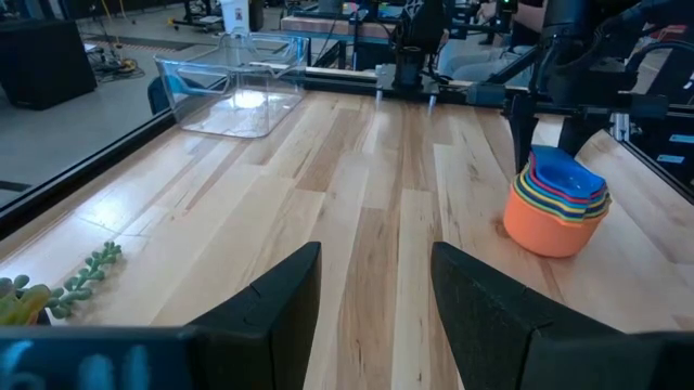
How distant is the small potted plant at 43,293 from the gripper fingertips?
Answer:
about 19.5 cm
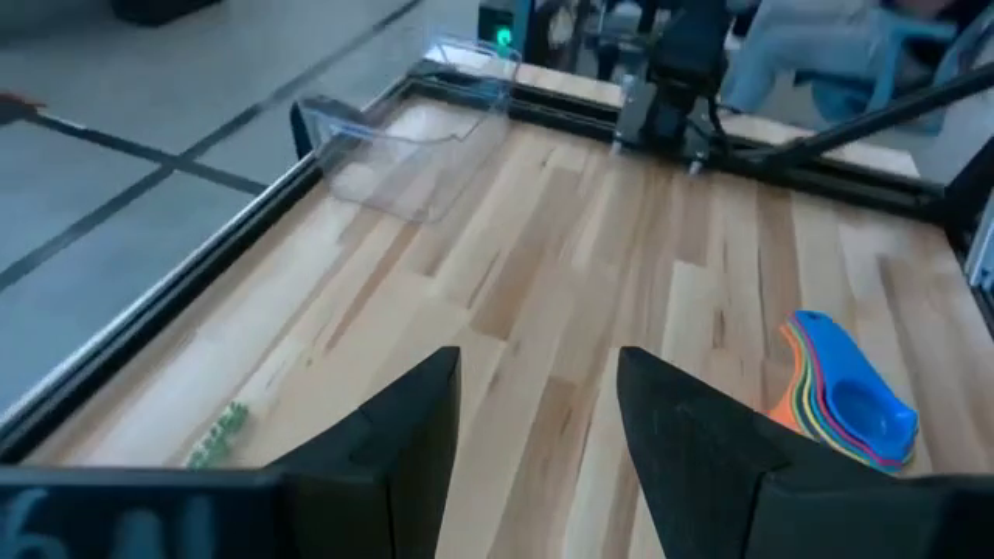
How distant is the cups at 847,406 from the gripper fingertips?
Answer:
about 33.9 cm
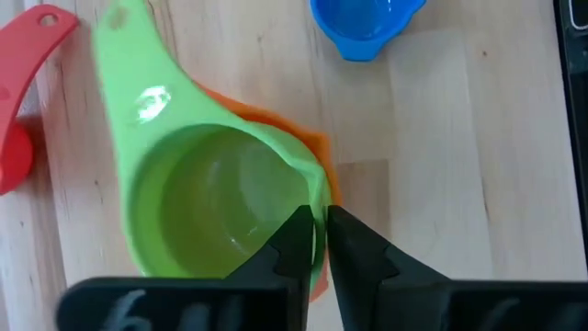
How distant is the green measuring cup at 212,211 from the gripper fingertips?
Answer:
about 5.7 cm
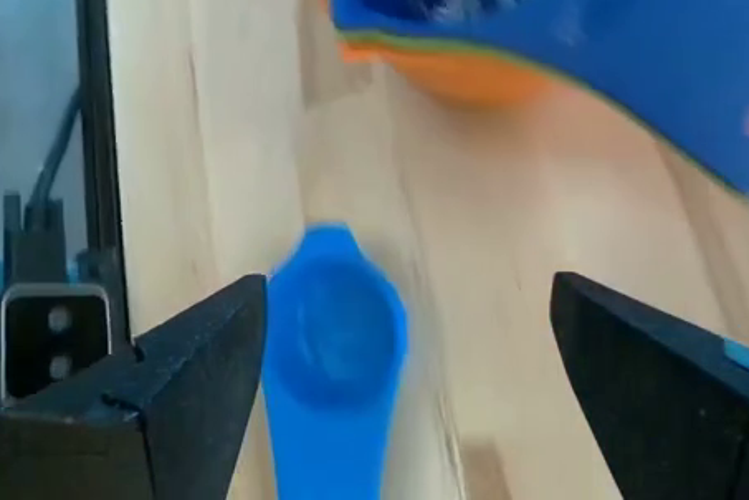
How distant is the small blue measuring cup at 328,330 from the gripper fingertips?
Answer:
about 8.1 cm
